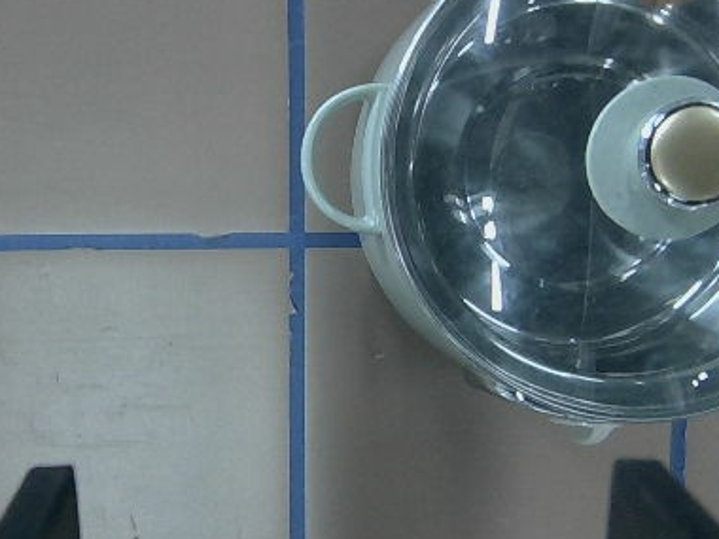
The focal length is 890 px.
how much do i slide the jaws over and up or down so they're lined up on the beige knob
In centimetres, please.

14.6 centimetres right, 4.9 centimetres up

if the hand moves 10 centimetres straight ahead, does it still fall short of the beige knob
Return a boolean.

true

